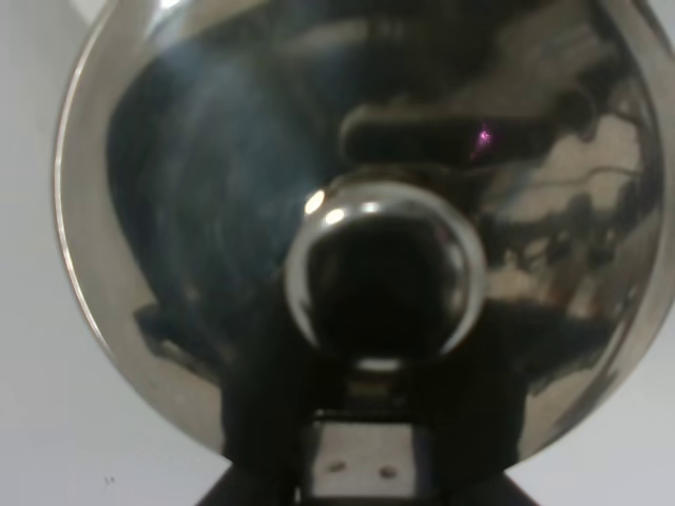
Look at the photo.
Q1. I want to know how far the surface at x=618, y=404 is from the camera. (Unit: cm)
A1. 24.6

